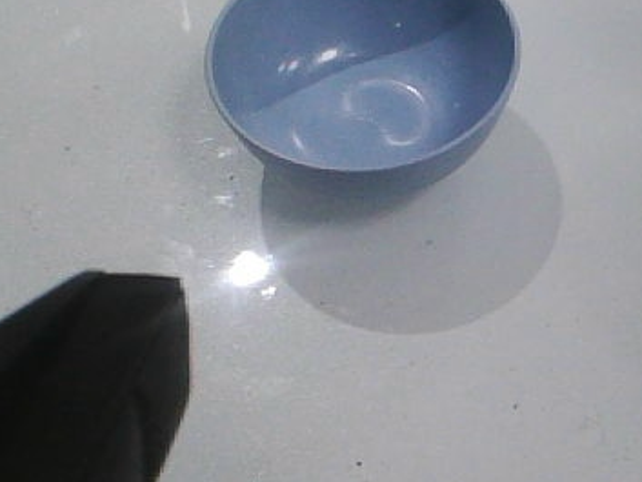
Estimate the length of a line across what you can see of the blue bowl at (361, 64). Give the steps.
Real span: about 13.1 cm
Edge pixels: (207, 56), (514, 70)
Span in the image = sqrt((514 - 207)^2 + (70 - 56)^2) = 307 px
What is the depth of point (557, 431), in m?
0.34
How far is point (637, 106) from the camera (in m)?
0.43
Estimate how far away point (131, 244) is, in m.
0.39
